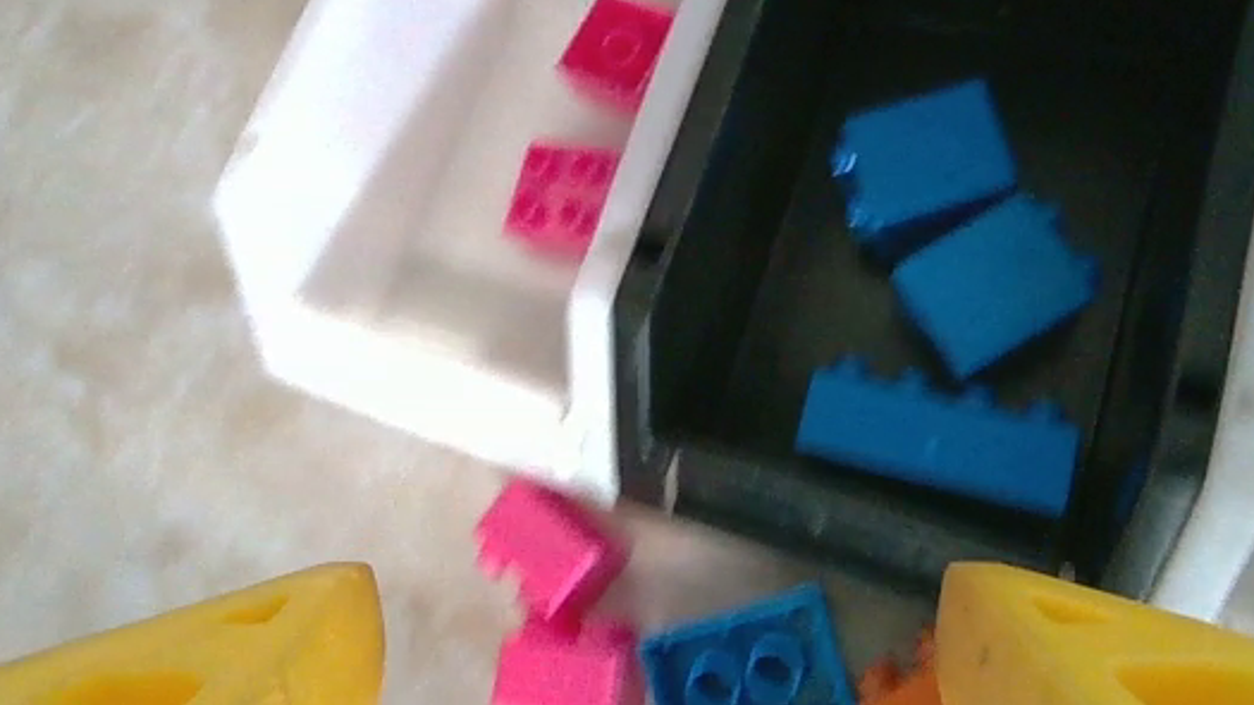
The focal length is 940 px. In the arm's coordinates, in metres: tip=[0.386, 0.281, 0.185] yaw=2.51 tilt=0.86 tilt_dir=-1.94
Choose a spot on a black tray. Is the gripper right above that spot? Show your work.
Black tray: at (703, 211)
Spot straight below the gripper: (849, 618)
Error right in the image ≈ -0.019 m
Error up in the image ≈ 0.089 m
Image right, in the arm's axes = (cos(yaw), sin(yaw)) = (cos(2.51), sin(2.51)) = (-0.807, 0.590)
Image up, in the arm's axes = (-sin(yaw), cos(yaw)) = (-0.590, -0.807)
Move = error right * image right + error up * image up = -0.019 * (-0.807, 0.590) + 0.089 * (-0.590, -0.807) = (-0.037, -0.083) m
New position = tip + move = (0.386, 0.281) + (-0.037, -0.083) = (0.349, 0.198) m
Distance to move = sqrt((-0.037)^2 + (-0.083)^2) = 0.091 m
Lined up (within 0.02 m)? 0.091 >= 0.02, so no
